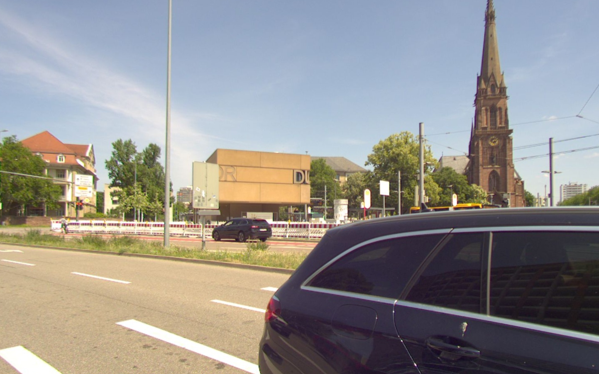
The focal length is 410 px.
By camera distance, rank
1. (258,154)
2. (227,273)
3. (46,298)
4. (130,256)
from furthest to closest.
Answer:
1. (258,154)
2. (130,256)
3. (227,273)
4. (46,298)

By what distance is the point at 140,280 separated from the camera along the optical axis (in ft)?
32.3

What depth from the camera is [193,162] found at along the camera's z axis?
577 inches

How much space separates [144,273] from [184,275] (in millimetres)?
1355

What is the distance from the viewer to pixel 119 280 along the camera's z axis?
31.9 ft

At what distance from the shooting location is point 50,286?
902 centimetres

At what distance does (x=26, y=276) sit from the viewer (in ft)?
35.1

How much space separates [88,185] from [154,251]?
115 feet

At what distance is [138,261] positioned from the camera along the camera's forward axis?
14192mm

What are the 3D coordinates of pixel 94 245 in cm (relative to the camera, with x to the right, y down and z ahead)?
(-1007, 279, 2043)

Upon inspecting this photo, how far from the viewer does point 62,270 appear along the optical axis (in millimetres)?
11785

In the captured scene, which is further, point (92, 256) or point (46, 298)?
point (92, 256)

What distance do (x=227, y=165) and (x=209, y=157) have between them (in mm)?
4826

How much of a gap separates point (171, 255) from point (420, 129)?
17.1m

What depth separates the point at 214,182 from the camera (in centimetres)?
1536

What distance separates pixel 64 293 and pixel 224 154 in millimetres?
30448

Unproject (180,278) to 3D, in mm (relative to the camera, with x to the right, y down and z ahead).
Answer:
(-2804, 2089, 9695)

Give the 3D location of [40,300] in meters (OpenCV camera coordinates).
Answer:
(-4.57, 1.95, 7.35)

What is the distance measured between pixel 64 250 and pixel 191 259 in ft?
29.2

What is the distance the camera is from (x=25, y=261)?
48.3 ft

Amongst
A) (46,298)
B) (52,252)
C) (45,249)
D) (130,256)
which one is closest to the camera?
(46,298)

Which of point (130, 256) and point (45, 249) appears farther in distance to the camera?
point (45, 249)

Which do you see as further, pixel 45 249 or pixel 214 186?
pixel 45 249
